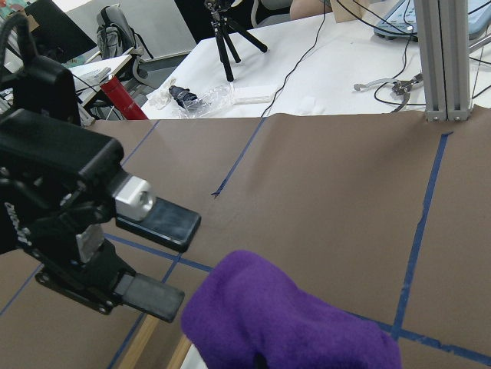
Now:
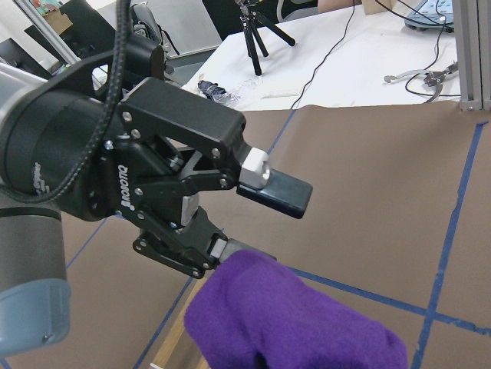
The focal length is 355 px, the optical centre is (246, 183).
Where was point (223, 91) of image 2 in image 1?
[194, 97]
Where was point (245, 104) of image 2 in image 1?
[216, 110]
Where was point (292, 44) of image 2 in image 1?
[264, 50]
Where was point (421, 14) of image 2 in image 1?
[389, 23]
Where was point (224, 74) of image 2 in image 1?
[195, 79]
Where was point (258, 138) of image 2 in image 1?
[227, 147]
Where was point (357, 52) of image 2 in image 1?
[328, 60]
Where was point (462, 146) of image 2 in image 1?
[427, 157]
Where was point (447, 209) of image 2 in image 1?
[413, 221]
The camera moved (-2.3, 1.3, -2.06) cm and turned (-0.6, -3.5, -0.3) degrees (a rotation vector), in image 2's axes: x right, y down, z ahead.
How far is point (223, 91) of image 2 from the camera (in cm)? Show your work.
Match in image 1: (194, 97)
Lens distortion: small
Corrected for the turn = (194, 97) rotated by (0.6, 3.5, 0.3) degrees = (216, 93)
Shift in x = 216 - 223 = -7 px, too small to triangulate
Depth: about 131.0 cm
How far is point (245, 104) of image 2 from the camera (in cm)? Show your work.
Match in image 1: (216, 110)
Lens distortion: small
Corrected for the turn = (216, 110) rotated by (0.6, 3.5, 0.3) degrees = (238, 106)
Shift in x = 238 - 245 = -7 px, too small to triangulate
Depth: about 122.3 cm
